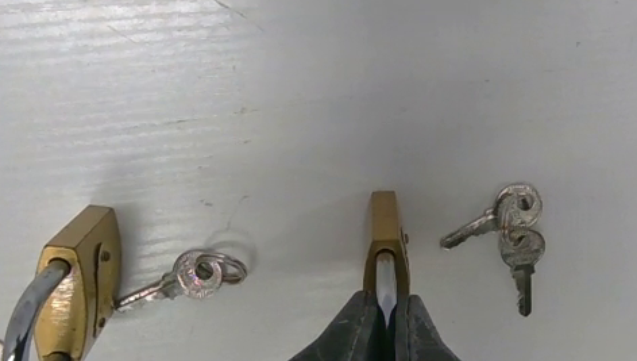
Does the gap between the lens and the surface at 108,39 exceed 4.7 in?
Yes.
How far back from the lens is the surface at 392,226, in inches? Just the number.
6.1
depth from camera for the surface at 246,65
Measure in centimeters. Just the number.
16.7
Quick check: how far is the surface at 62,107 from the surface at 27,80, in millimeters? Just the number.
10
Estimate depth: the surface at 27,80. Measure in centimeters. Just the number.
16.8
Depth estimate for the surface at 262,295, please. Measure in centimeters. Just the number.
18.7
